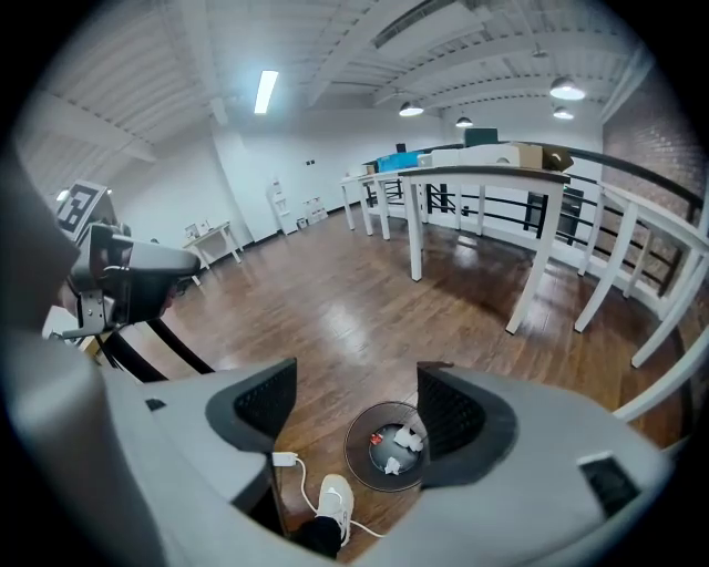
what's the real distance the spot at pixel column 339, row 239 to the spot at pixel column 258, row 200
2.23 m.
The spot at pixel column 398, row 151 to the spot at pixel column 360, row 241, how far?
2.66 m.
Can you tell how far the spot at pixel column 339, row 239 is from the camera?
2.28 m.
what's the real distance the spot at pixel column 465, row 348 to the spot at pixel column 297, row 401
0.84 m.
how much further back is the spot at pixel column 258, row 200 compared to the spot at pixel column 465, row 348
2.32 m.
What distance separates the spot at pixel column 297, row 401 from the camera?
0.66 m.
